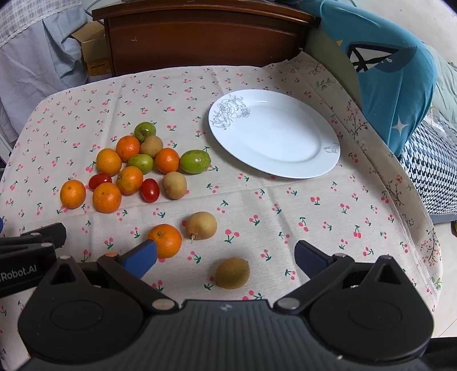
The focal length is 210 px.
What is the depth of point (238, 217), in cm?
22.5
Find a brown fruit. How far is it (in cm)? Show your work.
Location: (232, 272)
Opposite edges: (215, 273), (249, 273)
Apparent size = 249 - 215 = 34 px
True size ≈ 3.0 cm
Distance from the camera = focal length · true size / apparent size = 210 · 3.0 / 34 = 18.5 cm
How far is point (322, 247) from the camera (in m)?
0.213
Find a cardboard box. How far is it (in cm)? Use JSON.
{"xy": [91, 35], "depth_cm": 45.8}
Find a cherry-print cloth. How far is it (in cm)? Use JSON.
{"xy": [364, 210], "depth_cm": 24.7}
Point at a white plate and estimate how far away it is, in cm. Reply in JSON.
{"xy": [272, 131], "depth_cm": 30.8}
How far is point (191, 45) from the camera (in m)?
0.389
